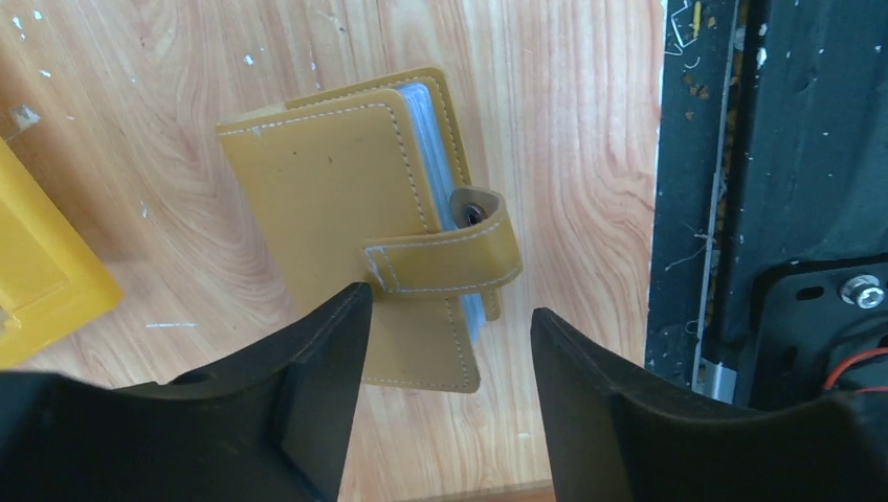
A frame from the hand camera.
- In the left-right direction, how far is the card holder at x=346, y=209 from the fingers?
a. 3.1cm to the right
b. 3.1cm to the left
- b. 3.1cm to the left
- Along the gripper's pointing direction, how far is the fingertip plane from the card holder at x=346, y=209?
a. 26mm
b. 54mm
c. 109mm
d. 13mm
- d. 13mm
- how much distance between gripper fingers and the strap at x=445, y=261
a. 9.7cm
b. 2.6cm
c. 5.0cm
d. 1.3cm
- b. 2.6cm
